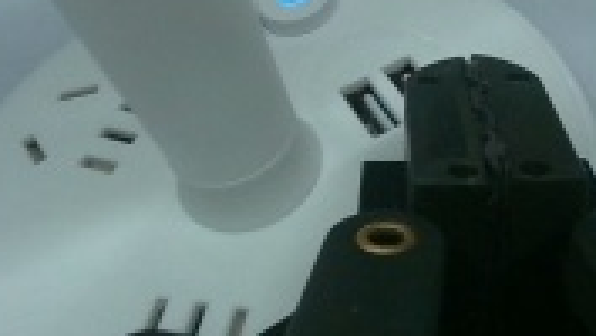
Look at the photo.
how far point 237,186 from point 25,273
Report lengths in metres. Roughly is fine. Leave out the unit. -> 0.04
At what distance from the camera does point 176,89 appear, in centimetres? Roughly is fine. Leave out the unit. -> 10
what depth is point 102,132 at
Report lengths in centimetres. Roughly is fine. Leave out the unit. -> 14
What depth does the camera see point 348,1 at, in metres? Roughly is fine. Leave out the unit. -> 0.14
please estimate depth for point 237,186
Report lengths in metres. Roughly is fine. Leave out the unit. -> 0.11
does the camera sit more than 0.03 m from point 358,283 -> Yes
